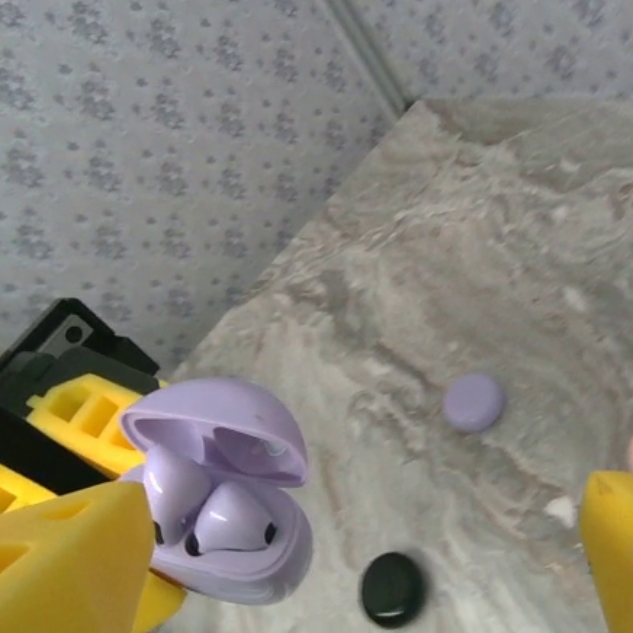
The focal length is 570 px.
Would a rightward swipe starting at the lilac earbud at <233, 523>, as seen by the camera, head toward the black blob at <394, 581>? yes
If you ran a tape measure from the lens to each object, which of the black blob or the lilac earbud at <233, 523> would give the smaller reading? the lilac earbud
For an arm entering from the right edge of the camera's view, which of the lilac earbud at <233, 523> or the black blob is first in line? the black blob
Would an on-camera flash light the lilac earbud at <233, 523> more strongly than the black blob? yes
